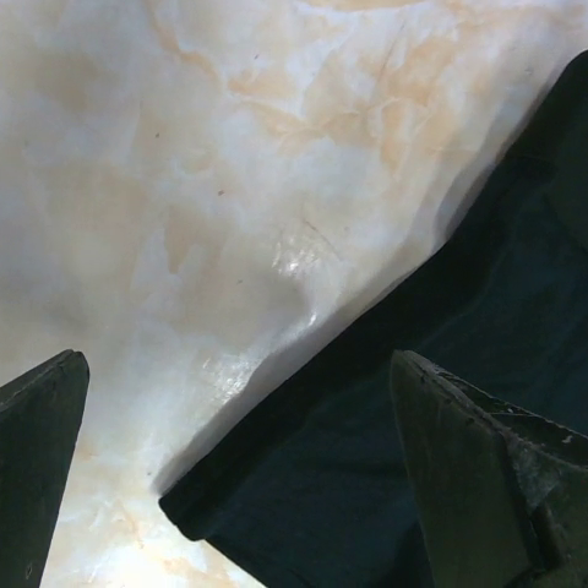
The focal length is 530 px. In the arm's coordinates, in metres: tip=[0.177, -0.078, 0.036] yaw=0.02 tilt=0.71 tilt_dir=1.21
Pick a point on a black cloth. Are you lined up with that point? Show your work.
Black cloth: pixel (539, 306)
Going straight down, the gripper lands at: (213, 337)
Offset right in the image ≈ 0.129 m
Offset up in the image ≈ 0.002 m
Image right, in the arm's axes = (cos(yaw), sin(yaw)) = (cos(0.02), sin(0.02)) = (1.000, 0.020)
Image up, in the arm's axes = (-sin(yaw), cos(yaw)) = (-0.020, 1.000)
Move = offset right × image right + offset up × image up = 0.129 × (1.000, 0.020) + 0.002 × (-0.020, 1.000) = (0.129, 0.005) m
Target = tip + move = (0.177, -0.078) + (0.129, 0.005) = (0.306, -0.073) m
Length of the move = √(0.129² + 0.005²) = 0.129 m
Lined up (within 0.02 m)? 0.129 ≥ 0.02, so no
